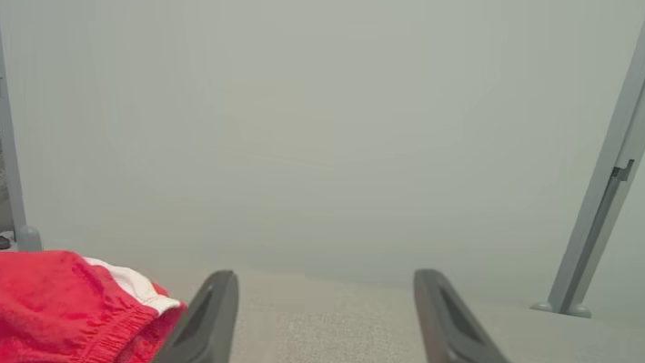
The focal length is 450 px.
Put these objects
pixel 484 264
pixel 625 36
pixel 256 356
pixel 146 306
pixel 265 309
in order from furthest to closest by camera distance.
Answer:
1. pixel 484 264
2. pixel 625 36
3. pixel 265 309
4. pixel 256 356
5. pixel 146 306

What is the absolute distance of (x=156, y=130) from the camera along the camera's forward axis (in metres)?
0.746

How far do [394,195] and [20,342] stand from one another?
576 mm

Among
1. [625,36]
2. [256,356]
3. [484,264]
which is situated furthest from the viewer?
[484,264]

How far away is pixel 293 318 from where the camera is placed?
15.19 inches

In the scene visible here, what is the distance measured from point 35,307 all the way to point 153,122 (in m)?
0.523

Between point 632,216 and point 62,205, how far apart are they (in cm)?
96.9

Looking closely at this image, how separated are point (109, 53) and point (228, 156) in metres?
0.235

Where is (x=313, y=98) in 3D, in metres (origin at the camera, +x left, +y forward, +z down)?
(0.013, 0.709, -0.123)

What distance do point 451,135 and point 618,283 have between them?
396 mm

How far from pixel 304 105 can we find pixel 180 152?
0.218m

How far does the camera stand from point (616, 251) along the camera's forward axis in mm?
721

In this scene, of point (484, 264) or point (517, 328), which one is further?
point (484, 264)

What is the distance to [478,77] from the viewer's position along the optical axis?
67.6 centimetres

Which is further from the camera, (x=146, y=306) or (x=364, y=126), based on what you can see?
(x=364, y=126)

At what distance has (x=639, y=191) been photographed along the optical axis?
27.30 inches

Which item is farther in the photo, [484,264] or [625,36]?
[484,264]

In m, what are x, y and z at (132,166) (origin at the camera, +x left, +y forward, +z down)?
(0.316, 0.765, -0.024)

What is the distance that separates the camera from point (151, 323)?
0.295 meters

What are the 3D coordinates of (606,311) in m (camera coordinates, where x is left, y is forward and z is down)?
(-0.501, 0.742, 0.226)

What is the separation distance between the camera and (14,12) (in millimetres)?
727

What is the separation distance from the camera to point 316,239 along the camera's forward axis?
0.762 m

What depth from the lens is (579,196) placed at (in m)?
0.699
